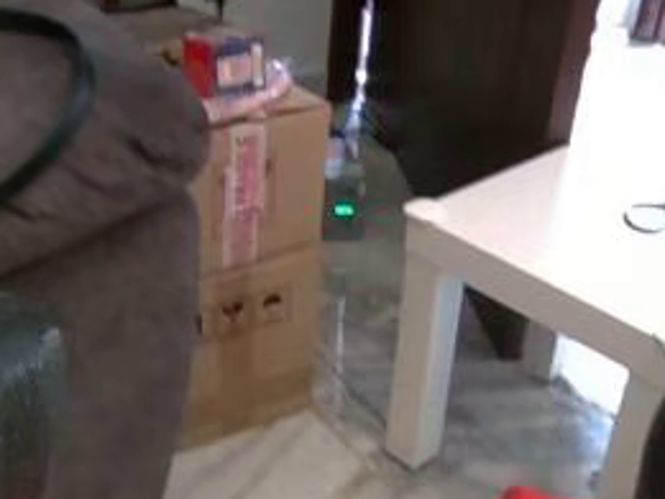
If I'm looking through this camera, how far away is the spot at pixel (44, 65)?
78.5cm

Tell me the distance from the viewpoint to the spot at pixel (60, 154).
73.5cm

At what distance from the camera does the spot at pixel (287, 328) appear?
123.8cm

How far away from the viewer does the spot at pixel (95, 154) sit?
74.9cm

